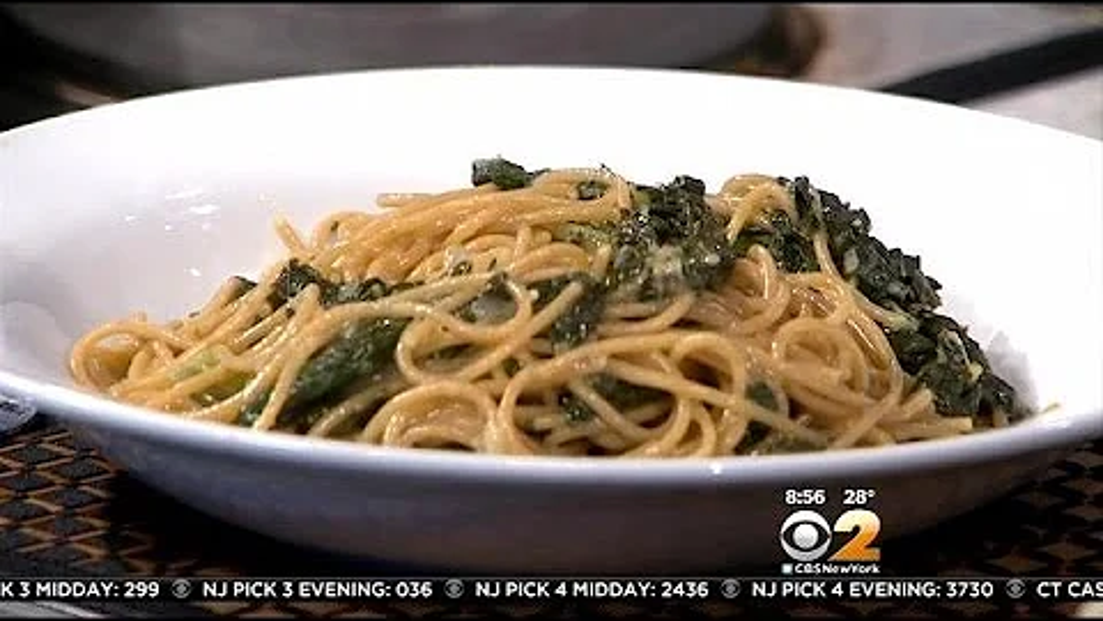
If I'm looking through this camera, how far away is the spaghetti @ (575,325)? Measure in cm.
55.6 cm
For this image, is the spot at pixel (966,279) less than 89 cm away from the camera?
yes
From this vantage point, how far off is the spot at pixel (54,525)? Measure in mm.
548 mm
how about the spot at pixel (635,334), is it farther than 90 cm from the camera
no
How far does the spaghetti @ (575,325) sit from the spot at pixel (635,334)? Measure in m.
0.014 m
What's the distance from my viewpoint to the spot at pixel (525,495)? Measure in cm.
49.0 cm
